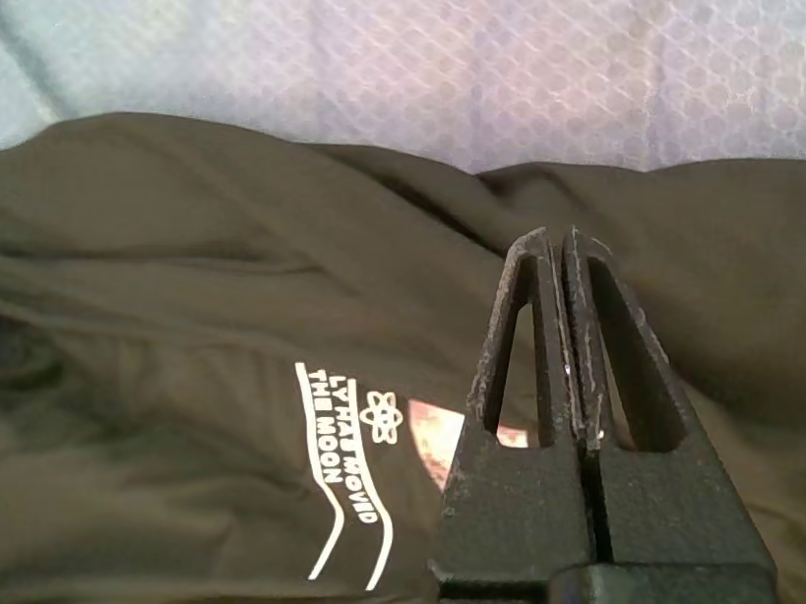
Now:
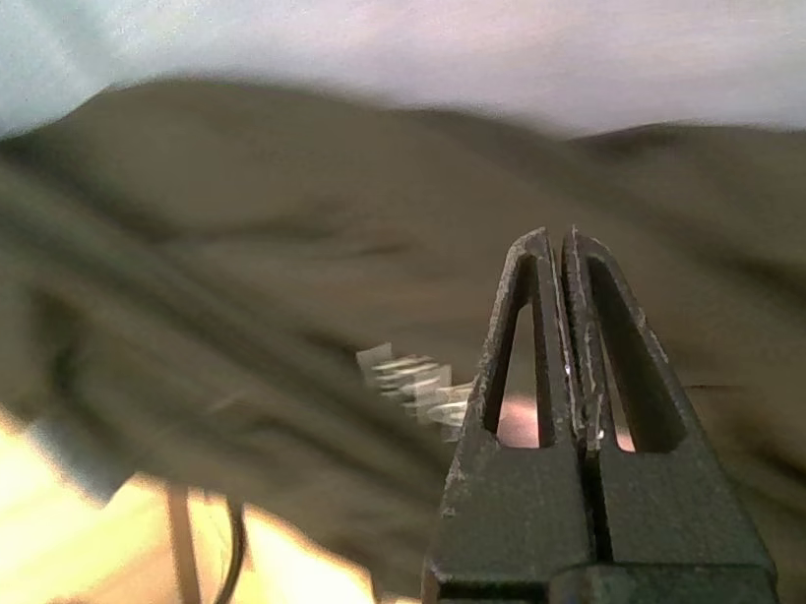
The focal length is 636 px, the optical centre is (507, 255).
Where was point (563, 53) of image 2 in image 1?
[462, 103]
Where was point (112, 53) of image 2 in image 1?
[65, 89]
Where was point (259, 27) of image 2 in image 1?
[201, 70]
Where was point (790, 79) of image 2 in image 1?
[646, 131]
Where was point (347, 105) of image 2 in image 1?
[272, 143]
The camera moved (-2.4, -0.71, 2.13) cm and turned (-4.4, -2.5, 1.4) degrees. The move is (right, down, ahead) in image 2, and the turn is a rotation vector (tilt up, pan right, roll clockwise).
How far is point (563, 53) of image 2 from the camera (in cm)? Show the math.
In image 1: (462, 103)
Lens distortion: small
Without the rotation = (462, 103) rotated by (4.4, 2.5, -1.4) degrees = (485, 52)
Parallax in x = 485 − 563 = -78 px
Pixels from centre = 485 − 507 = -22 px
Depth = (focal length × move right − pixels from centre × move ahead) / parallax = (636 × (-2.4) − (-22) × 2.13) / (-78) = (-1526.4 − (-46.86)) / (-78) = -1479.54 / (-78) = 19.0 cm
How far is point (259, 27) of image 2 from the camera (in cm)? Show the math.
In image 1: (201, 70)
Lens distortion: small
Without the rotation = (201, 70) rotated by (4.4, 2.5, -1.4) degrees = (222, 27)
Parallax in x = 222 − 259 = -37 px
Pixels from centre = 222 − 507 = -285 px
Depth = (focal length × move right − pixels from centre × move ahead) / parallax = (636 × (-2.4) − (-285) × 2.13) / (-37) = (-1526.4 − (-607.05)) / (-37) = -919.35 / (-37) = 24.8 cm
